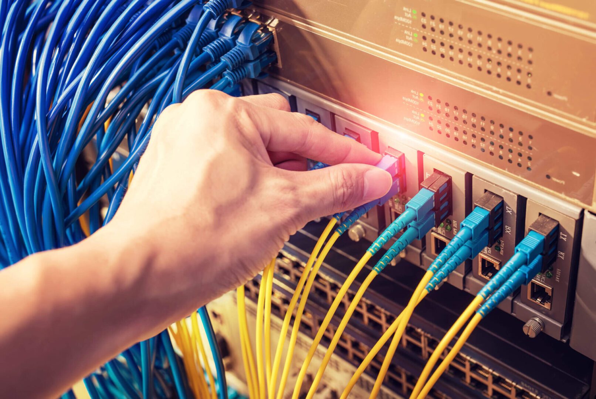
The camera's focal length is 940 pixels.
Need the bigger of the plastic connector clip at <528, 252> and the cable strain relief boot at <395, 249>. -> plastic connector clip
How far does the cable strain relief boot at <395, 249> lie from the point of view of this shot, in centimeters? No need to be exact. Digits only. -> 52
